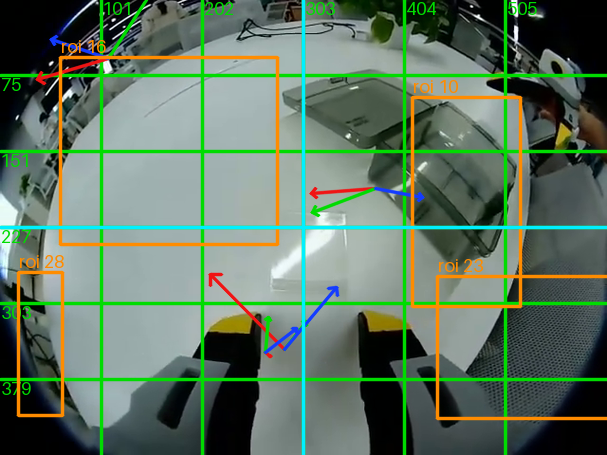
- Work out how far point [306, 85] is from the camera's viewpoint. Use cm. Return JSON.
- {"value_cm": 18.3}
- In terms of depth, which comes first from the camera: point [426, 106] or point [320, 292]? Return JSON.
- {"value": "point [320, 292]"}
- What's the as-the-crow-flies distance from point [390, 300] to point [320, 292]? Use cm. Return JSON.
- {"value_cm": 5.0}
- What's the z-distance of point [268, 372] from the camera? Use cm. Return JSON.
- {"value_cm": 10.4}
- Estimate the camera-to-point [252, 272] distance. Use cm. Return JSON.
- {"value_cm": 13.3}
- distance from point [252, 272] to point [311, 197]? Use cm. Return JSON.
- {"value_cm": 7.3}
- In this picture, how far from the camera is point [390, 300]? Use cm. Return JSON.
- {"value_cm": 12.3}
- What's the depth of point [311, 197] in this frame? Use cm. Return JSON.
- {"value_cm": 15.7}
